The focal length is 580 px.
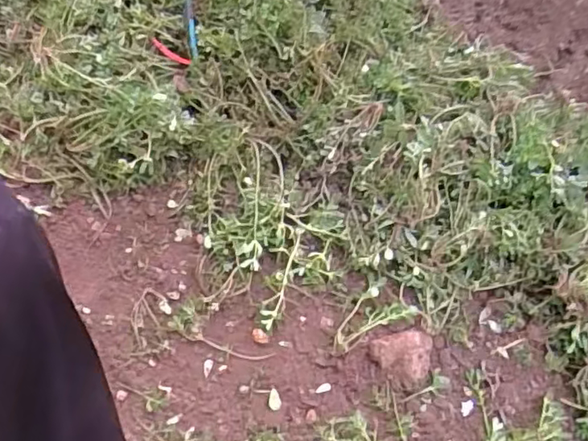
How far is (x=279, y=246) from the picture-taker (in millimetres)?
736

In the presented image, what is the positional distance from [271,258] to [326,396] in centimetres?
18.2

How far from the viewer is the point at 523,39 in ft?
3.074

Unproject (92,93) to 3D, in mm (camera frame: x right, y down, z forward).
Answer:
(-270, -170, 782)

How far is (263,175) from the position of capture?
0.792 metres

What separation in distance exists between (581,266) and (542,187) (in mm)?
101

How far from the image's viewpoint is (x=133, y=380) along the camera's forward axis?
0.662 metres

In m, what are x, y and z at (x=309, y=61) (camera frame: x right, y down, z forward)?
(0.020, -0.208, 0.766)

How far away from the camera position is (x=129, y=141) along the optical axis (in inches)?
29.43

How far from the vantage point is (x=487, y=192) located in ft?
2.309

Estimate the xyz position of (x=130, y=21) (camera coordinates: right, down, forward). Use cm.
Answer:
(-23.2, -28.3, 83.0)

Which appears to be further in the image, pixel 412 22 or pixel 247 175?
pixel 412 22

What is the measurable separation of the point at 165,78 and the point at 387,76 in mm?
302

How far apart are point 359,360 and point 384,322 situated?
0.173 feet

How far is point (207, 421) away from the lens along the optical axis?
64.0cm

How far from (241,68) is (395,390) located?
0.444 meters

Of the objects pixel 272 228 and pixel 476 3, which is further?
pixel 476 3

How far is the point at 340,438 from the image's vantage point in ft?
2.002

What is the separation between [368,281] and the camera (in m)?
0.703

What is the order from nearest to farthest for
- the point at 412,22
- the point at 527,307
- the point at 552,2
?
1. the point at 527,307
2. the point at 412,22
3. the point at 552,2

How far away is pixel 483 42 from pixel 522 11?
6.38 inches

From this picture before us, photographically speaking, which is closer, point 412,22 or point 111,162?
point 111,162

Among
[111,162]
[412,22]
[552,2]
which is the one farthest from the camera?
[552,2]
